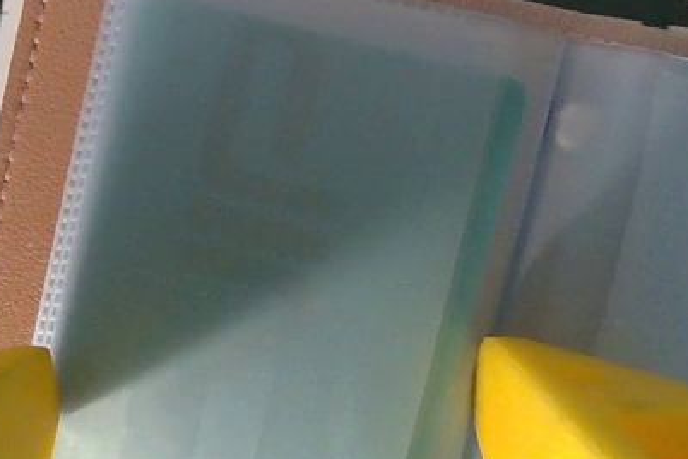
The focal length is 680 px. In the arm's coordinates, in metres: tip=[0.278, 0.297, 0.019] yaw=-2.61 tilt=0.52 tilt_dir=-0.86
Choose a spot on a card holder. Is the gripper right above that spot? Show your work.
Card holder: pixel (43, 160)
Where the gripper would land: (262, 379)
Offset right in the image ≈ -0.032 m
Offset up in the image ≈ 0.032 m
Image right, in the arm's axes = (cos(yaw), sin(yaw)) = (cos(-2.61), sin(-2.61)) = (-0.862, -0.507)
Image up, in the arm's axes = (-sin(yaw), cos(yaw)) = (0.507, -0.862)
Move = offset right * image right + offset up * image up = -0.032 * (-0.862, -0.507) + 0.032 * (0.507, -0.862) = (0.044, -0.011) m
Target = tip + move = (0.278, 0.297) + (0.044, -0.011) = (0.322, 0.286) m
Distance to move = sqrt(0.044^2 + (-0.011)^2) = 0.045 m
Lined up (within 0.02 m)? 0.045 >= 0.02, so no
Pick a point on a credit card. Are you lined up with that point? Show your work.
Credit card: pixel (284, 259)
Where the gripper would land: (262, 379)
Offset right in the image ≈ 0.004 m
Offset up in the image ≈ 0.017 m
Image right, in the arm's axes = (cos(yaw), sin(yaw)) = (cos(-2.61), sin(-2.61)) = (-0.862, -0.507)
Image up, in the arm's axes = (-sin(yaw), cos(yaw)) = (0.507, -0.862)
Move = offset right * image right + offset up * image up = 0.004 * (-0.862, -0.507) + 0.017 * (0.507, -0.862) = (0.005, -0.017) m
Target = tip + move = (0.278, 0.297) + (0.005, -0.017) = (0.283, 0.280) m
Distance to move = sqrt(0.005^2 + (-0.017)^2) = 0.018 m
Lined up (within 0.02 m)? 0.018 < 0.02, so yes
